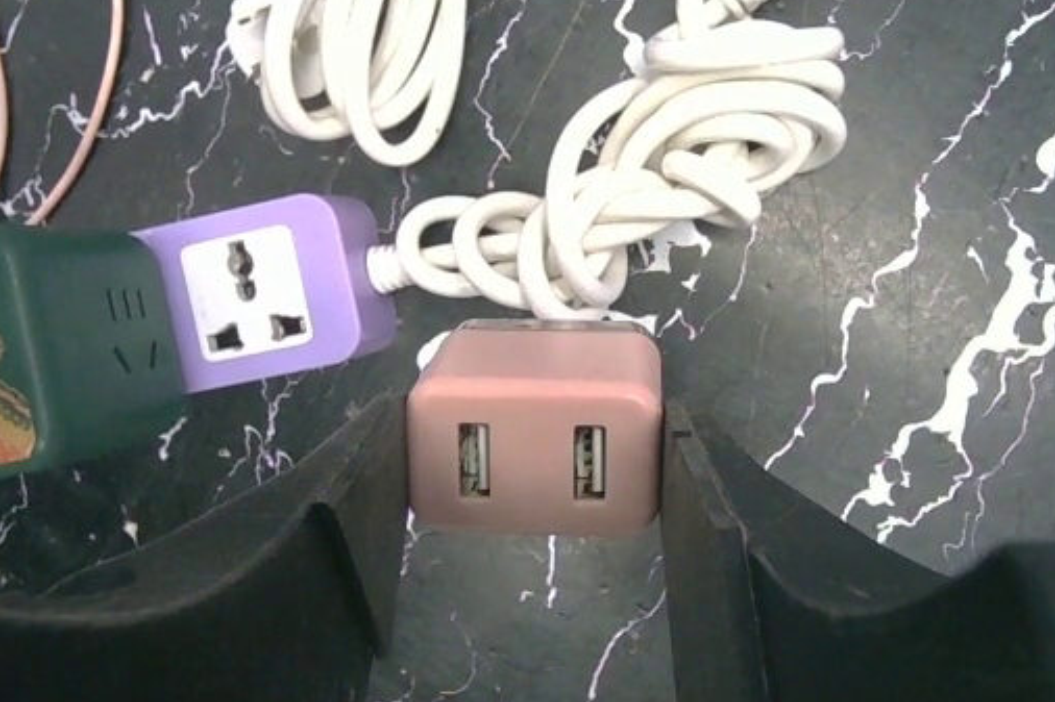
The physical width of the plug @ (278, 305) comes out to 5.7 centimeters.
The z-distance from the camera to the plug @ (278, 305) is 25.3 centimeters.
